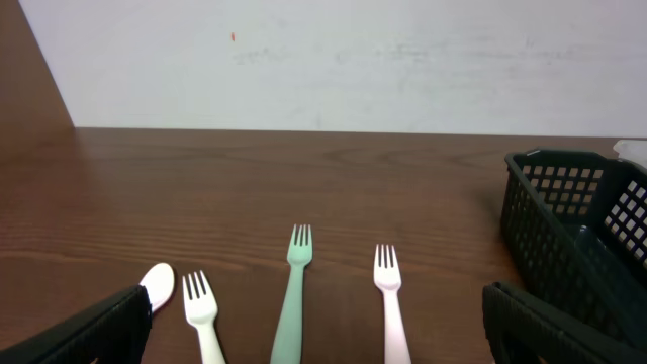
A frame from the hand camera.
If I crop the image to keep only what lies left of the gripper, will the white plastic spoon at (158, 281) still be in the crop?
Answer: yes
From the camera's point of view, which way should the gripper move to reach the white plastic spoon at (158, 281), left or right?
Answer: left
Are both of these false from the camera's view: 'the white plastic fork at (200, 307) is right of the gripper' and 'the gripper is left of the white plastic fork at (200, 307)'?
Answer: yes
